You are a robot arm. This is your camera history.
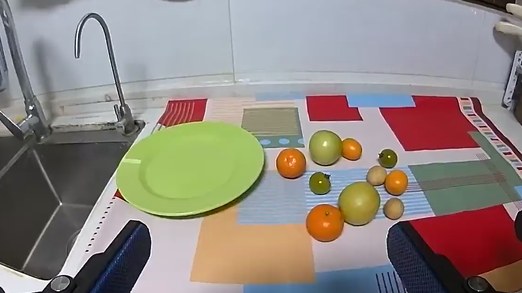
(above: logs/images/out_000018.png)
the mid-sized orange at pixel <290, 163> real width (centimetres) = 4.1
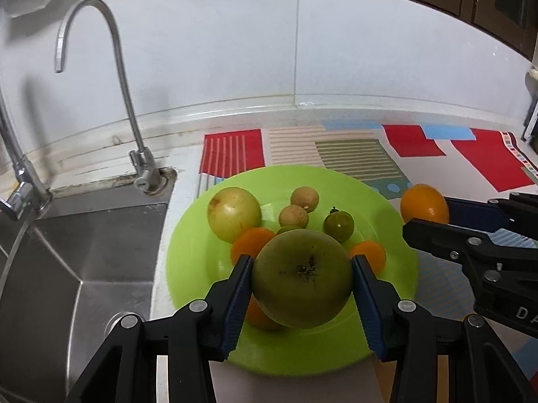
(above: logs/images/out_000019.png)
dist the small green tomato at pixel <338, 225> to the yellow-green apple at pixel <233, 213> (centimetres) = 9.2
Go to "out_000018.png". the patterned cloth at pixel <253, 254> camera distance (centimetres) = 29.5
